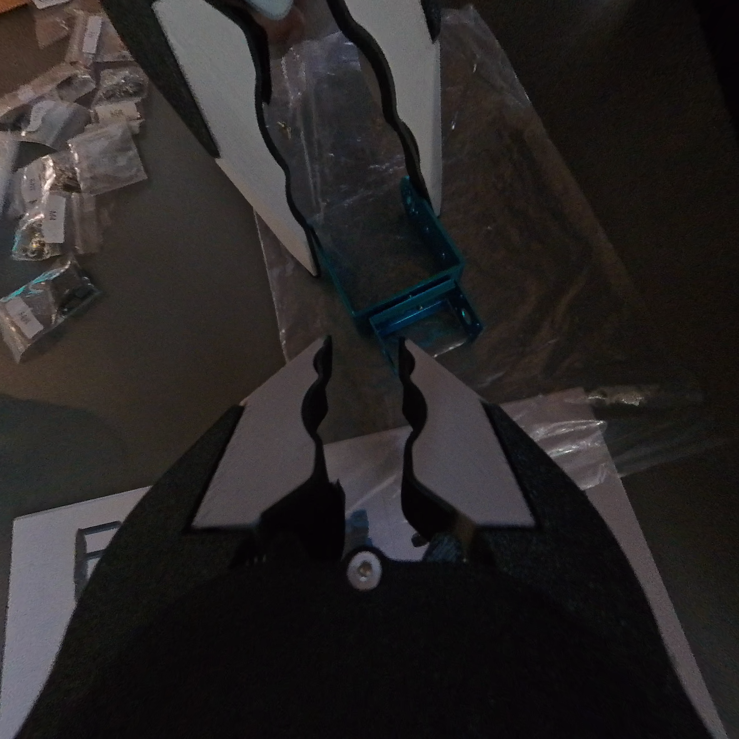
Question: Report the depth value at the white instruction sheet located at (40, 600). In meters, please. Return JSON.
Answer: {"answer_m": 0.147}

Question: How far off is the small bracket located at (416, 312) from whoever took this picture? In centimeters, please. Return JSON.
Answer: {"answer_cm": 15.2}

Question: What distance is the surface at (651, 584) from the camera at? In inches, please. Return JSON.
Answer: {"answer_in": 4.8}

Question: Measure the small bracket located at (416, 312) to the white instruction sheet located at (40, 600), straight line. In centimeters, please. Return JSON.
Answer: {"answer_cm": 22.5}

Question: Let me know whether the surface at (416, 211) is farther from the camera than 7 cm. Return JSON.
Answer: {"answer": true}

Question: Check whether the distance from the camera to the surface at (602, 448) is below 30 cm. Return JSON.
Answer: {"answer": true}

